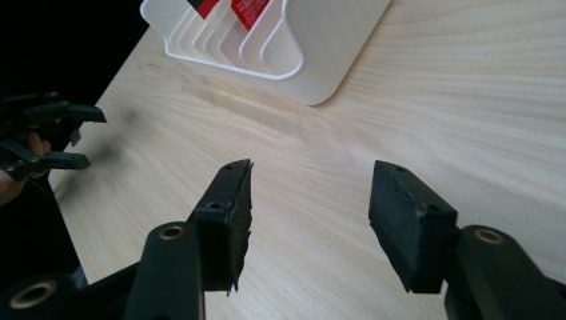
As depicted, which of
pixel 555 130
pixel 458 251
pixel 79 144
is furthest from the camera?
pixel 79 144

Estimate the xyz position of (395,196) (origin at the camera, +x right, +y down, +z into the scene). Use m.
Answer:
(0.032, 0.010, 0.082)

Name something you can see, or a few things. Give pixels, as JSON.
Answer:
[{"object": "card", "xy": [247, 11]}]

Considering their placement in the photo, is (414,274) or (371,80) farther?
(371,80)

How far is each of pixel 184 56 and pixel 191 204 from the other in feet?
0.49

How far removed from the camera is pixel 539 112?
0.499 ft

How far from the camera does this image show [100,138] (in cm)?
46.5

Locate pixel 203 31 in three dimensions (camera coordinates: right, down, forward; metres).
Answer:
(-0.073, -0.118, 0.266)

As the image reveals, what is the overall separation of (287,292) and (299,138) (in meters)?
0.12

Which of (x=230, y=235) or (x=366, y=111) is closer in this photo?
(x=230, y=235)

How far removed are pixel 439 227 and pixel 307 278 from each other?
132 millimetres

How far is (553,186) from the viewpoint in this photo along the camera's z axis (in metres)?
0.14

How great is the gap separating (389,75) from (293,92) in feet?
0.23

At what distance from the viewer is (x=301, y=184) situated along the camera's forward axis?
0.708ft

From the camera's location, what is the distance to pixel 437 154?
0.17m

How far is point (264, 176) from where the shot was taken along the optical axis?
0.783ft

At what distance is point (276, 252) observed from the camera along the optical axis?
20.3cm

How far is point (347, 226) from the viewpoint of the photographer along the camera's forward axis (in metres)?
0.18
